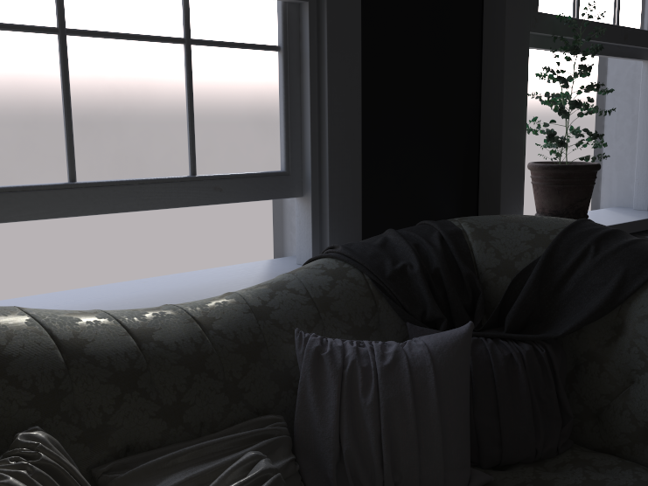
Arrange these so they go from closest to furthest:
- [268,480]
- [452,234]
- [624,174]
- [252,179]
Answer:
[268,480] < [452,234] < [252,179] < [624,174]

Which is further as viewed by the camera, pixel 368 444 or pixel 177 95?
pixel 177 95

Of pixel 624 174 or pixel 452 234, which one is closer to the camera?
pixel 452 234

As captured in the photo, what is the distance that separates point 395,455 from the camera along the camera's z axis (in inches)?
80.1

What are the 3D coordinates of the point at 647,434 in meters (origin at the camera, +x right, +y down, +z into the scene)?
(1.00, 0.59, 2.33)

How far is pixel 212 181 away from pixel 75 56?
605 millimetres

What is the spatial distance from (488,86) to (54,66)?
210cm

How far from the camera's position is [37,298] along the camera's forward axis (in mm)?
2536

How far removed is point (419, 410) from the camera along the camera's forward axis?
81.5 inches

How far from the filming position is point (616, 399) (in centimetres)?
240

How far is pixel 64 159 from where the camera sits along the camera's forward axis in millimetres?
2422

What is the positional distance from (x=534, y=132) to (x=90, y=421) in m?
2.98

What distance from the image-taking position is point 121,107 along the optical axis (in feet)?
8.29

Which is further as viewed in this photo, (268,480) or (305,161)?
(305,161)

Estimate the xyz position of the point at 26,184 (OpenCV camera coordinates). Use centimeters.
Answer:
(-88, -17, 234)

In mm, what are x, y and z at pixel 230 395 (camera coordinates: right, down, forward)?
(-251, 411, 2088)

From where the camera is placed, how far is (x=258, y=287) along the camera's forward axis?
2386 mm

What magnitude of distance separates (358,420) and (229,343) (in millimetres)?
412

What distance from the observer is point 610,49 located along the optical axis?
4401 mm

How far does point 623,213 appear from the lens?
467 cm

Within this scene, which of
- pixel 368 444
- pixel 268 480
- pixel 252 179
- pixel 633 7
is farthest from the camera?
pixel 633 7

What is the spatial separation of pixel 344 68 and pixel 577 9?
1759mm

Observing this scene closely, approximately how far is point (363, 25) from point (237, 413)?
1798 mm
